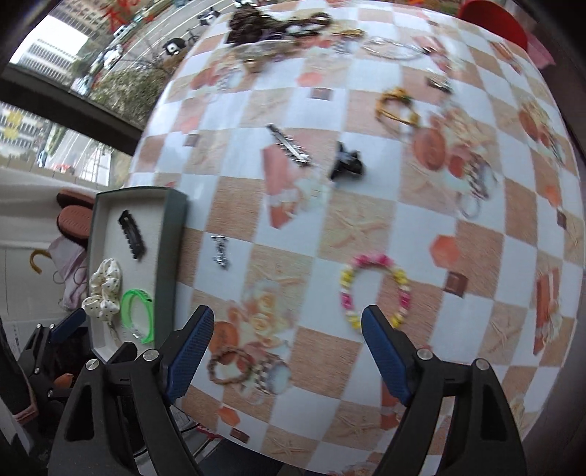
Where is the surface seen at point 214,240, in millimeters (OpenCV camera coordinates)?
(-80, -10, 239)

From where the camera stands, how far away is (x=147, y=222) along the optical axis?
0.881 feet

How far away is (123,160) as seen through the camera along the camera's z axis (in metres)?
1.847

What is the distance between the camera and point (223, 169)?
24.4 cm

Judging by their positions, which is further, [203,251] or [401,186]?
[203,251]

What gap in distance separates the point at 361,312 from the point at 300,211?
4.32 inches

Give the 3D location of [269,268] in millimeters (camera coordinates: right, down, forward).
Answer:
(-17, 19, 219)

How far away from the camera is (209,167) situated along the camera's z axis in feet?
0.822

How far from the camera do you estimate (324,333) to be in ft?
0.651

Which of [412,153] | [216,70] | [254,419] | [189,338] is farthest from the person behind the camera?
[216,70]

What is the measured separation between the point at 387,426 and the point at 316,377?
0.104 meters

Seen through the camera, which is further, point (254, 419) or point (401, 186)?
point (254, 419)

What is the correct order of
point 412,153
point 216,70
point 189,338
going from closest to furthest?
point 189,338 → point 412,153 → point 216,70

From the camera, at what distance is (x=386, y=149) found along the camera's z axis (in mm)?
193

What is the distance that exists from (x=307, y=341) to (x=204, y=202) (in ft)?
0.621

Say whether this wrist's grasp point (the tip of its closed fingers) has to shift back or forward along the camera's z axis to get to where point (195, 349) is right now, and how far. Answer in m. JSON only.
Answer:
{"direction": "back", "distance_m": 0.044}

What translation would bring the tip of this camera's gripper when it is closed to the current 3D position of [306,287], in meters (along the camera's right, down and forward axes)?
(0.016, -0.001, 0.078)

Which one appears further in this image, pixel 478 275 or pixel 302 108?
pixel 302 108

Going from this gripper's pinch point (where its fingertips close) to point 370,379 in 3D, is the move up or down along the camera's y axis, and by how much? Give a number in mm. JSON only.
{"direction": "down", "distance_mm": 88}

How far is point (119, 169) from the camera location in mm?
1864

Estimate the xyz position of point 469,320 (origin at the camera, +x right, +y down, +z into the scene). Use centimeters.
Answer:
(17.5, 6.8, 15.5)

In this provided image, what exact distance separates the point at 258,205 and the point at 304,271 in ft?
0.269

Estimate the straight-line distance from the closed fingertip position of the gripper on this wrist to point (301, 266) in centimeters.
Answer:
8.4

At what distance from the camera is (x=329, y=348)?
0.641ft

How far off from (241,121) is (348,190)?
16.1 cm

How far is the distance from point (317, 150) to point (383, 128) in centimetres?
7.6

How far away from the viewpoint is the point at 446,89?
170 millimetres
